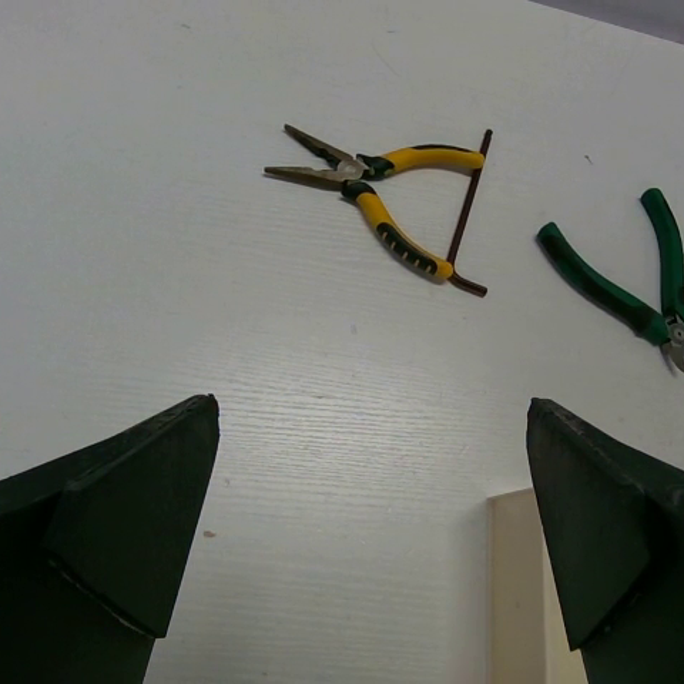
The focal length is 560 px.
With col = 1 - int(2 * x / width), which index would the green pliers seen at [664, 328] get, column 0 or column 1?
column 0
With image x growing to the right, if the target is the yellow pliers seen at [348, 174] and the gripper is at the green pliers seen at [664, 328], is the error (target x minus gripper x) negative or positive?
negative
